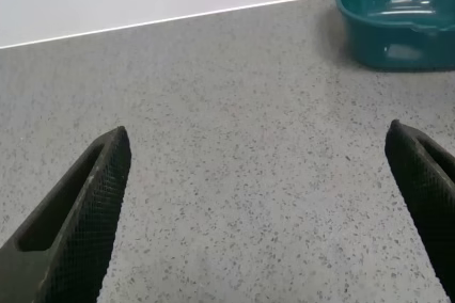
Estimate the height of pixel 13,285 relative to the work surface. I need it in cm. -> 20.5
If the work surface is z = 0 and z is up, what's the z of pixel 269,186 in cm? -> 0.0
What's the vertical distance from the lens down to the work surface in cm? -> 26.6
